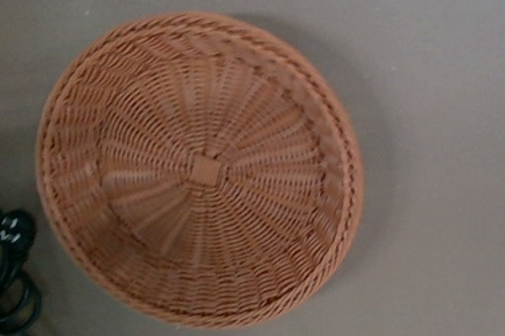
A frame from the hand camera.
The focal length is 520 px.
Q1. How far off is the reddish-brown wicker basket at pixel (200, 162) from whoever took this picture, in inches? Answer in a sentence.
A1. In this image, the depth of the reddish-brown wicker basket at pixel (200, 162) is roughly 19.4 in.

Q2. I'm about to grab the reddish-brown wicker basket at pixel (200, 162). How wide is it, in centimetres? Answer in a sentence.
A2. Side to side, the width of the reddish-brown wicker basket at pixel (200, 162) is about 28.6 cm.

